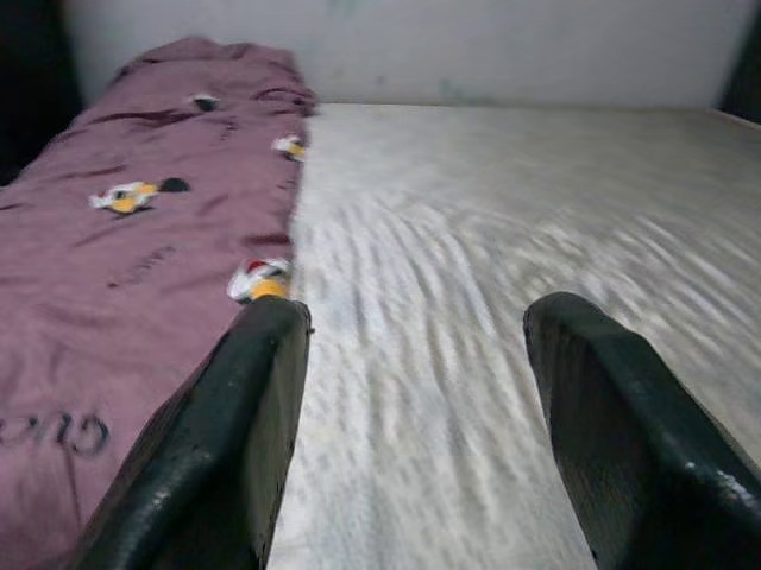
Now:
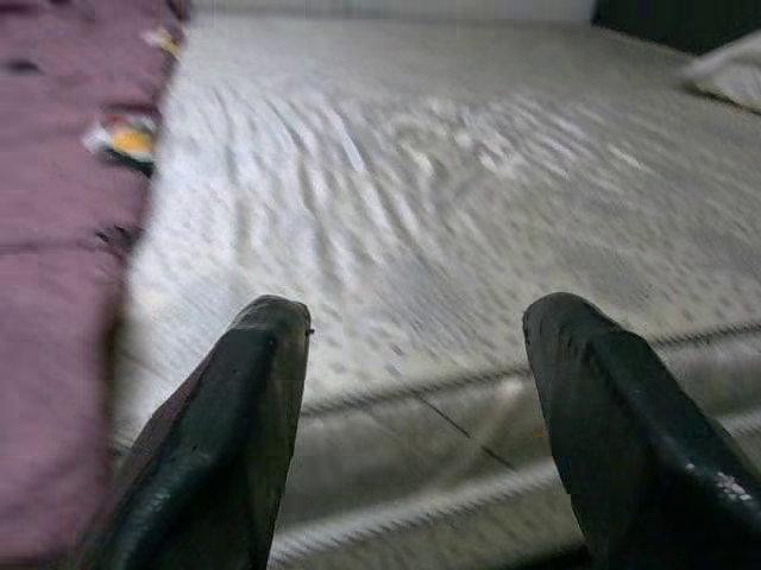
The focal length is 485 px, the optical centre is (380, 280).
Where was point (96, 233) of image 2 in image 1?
hidden
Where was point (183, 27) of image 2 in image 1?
[306, 122]
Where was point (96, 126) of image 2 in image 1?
[240, 274]
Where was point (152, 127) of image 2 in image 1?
[286, 267]
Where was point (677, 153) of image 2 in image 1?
out of view
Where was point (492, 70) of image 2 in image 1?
[614, 178]
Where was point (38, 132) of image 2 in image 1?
[190, 275]
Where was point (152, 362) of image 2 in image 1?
out of view
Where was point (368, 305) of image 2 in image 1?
[511, 544]
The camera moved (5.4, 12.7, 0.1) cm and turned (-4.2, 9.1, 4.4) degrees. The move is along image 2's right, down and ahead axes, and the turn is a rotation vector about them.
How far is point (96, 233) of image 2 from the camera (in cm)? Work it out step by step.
Same point in image 1: hidden, so can't triangulate
Estimated depth ≈ 34.2 cm
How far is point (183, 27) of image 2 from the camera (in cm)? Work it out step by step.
Same point in image 1: (306, 122)
Lens distortion: small
With the camera's turn undone = (306, 122) rotated by (4.2, -9.1, -4.4) degrees = (207, 84)
Shift in y = 84 − 27 = 57 px
Pixels from centre = 84 − 280 = -196 px
Depth = (focal length × move down − pixels from centre × move ahead) ÷ shift = (485 × 12.7 − (-196) × 0.1) ÷ 57 = (6159.5 − (-19.6)) ÷ 57 = 6179.1 ÷ 57 = 108.4 cm
